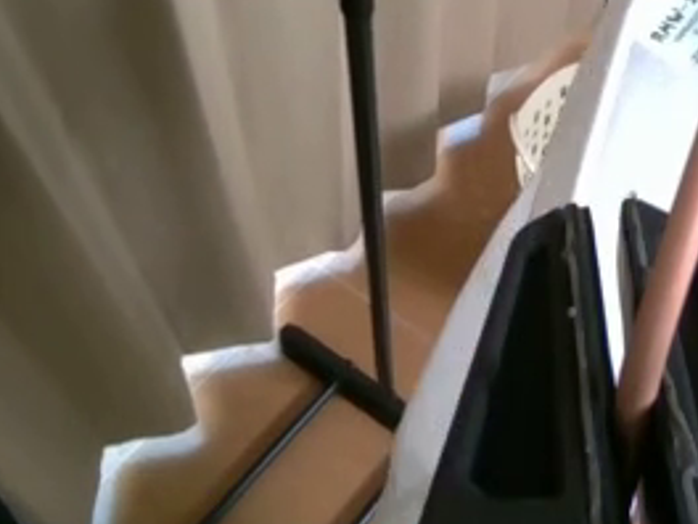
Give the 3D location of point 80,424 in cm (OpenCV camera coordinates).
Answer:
(-32.2, 20.4, 115.3)

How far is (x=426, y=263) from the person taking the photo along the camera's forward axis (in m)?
1.446

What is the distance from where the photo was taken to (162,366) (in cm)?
114.6

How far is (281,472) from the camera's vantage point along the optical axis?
1.248m

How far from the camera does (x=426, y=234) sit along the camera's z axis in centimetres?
147.8

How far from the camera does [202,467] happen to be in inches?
49.58

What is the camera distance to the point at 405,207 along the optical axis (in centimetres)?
151.4

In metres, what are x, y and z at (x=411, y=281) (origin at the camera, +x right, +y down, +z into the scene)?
(0.108, 0.033, 1.422)

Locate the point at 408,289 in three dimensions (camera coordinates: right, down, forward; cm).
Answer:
(10.3, 4.6, 141.5)

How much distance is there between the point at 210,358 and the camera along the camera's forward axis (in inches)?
53.65

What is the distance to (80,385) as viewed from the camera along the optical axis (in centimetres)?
109.1

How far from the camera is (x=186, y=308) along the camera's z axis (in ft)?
3.966
